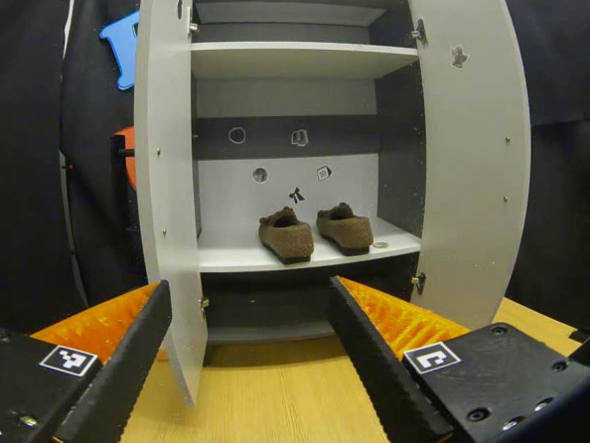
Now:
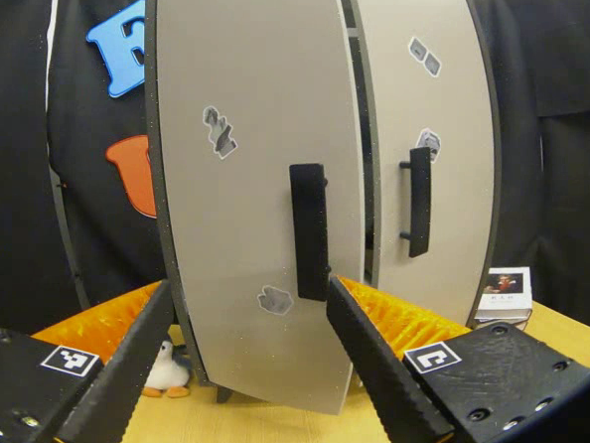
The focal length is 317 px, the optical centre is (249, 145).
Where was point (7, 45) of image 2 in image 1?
[29, 35]
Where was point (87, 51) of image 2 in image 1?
[100, 46]
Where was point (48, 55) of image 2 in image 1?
[64, 47]
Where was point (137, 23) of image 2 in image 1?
hidden
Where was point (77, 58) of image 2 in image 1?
[90, 52]
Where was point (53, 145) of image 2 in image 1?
[62, 129]
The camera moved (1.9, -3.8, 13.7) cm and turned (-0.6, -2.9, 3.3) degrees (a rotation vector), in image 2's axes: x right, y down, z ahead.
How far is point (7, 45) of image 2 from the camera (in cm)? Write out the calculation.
In image 1: (29, 35)
Lens distortion: too large to triangulate
Depth by eye ≈ 70.7 cm
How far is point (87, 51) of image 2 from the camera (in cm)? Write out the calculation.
In image 1: (100, 46)
Lens distortion: too large to triangulate
Depth by eye ≈ 96.7 cm
